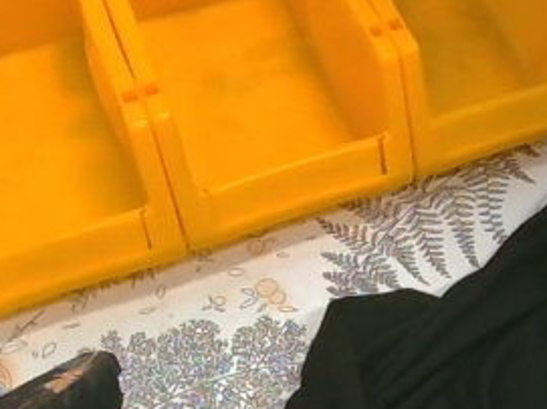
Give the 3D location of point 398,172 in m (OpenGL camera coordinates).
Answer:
(0.064, 0.016, -0.404)

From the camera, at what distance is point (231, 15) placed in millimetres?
489

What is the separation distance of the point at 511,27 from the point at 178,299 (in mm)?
254

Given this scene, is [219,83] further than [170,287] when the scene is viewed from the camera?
Yes

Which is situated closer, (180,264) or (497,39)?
(180,264)

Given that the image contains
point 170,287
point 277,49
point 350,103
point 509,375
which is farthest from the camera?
point 277,49

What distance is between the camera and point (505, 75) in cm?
47.0

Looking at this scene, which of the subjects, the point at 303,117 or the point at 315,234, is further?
the point at 303,117

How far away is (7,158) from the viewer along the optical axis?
43.7 cm

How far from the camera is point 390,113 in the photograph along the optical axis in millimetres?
391

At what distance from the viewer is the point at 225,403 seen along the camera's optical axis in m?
0.372

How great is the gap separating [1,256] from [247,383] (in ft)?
0.410

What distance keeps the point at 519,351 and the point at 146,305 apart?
18.4 centimetres

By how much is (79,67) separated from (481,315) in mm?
264

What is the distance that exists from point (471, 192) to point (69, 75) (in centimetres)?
23.4

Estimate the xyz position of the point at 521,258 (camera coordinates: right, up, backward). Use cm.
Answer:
(12.4, -2.7, -38.5)

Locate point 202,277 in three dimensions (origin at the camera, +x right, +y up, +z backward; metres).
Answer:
(-0.035, -0.037, -0.406)

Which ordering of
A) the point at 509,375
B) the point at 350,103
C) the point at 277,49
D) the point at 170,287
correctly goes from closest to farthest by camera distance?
the point at 509,375 → the point at 170,287 → the point at 350,103 → the point at 277,49

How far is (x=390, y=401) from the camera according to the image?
0.344m

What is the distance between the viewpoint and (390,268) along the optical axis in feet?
1.344

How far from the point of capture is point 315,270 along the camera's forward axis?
40.9 centimetres

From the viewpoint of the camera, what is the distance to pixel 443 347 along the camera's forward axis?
0.359 metres

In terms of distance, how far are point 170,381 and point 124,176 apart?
0.116m
